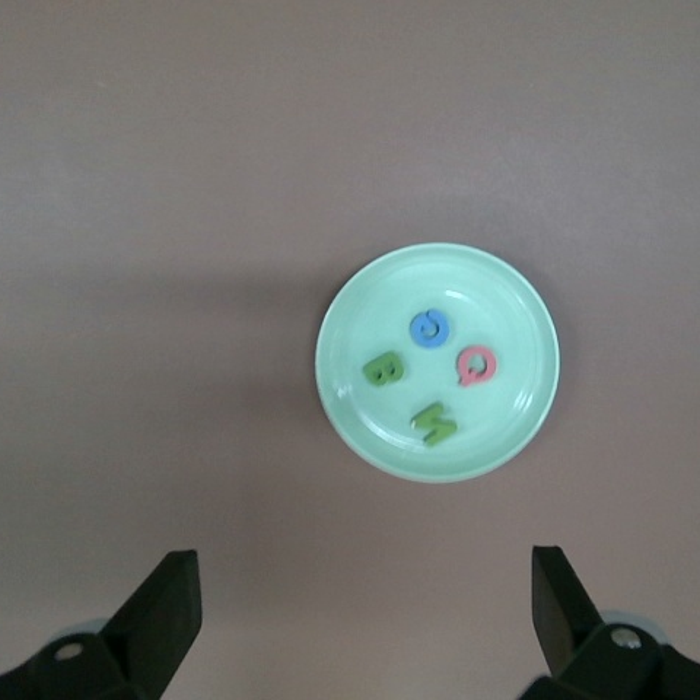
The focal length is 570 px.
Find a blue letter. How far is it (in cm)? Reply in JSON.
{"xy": [432, 330], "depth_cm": 47.3}
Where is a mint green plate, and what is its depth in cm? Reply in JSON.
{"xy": [518, 293], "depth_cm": 45.5}
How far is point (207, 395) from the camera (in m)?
0.496
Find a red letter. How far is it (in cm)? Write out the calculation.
Location: (474, 363)
Edge pixels: (457, 366), (496, 366)
Span in the image = 496 - 457 = 39 px
Actual span ≈ 3.3 cm
Distance = focal length × actual span / span in the image = 570 × 3.3 / 39 = 48.2 cm
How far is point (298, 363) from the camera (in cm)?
48.8
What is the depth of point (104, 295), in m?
0.483
